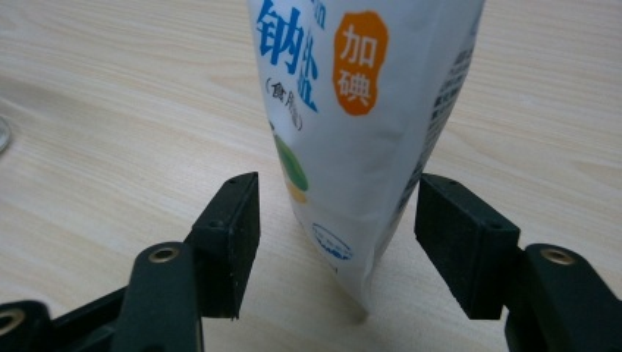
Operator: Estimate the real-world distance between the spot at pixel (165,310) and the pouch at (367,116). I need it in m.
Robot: 0.049 m
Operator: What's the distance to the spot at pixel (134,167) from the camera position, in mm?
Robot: 187 mm
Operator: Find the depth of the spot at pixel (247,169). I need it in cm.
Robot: 18.6 cm
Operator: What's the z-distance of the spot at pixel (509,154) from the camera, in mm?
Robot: 191 mm
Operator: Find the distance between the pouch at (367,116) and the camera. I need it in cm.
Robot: 6.1 cm
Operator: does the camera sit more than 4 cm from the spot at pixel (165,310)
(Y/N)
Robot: Y
